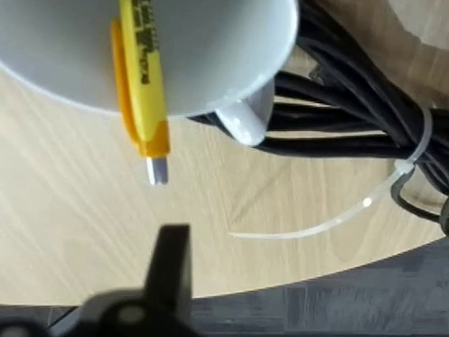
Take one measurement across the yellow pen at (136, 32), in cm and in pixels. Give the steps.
Actual size ≈ 1.4 cm
Edge pixels: (112, 35), (156, 30)
Size in pixels = √((156 − 112)² + (35 − 30)²) = 44 px
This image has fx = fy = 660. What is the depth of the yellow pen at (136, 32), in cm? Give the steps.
Distance = focal length × actual size / size in pixels = 660 × 1.4 / 44 = 21.0 cm
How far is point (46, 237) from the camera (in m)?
0.54
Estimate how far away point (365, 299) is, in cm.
281.4
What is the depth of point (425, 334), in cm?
323.0
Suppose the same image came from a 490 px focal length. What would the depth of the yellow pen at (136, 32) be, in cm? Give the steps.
Distance = focal length × actual size / size in pixels = 490 × 1.4 / 44 = 15.6 cm
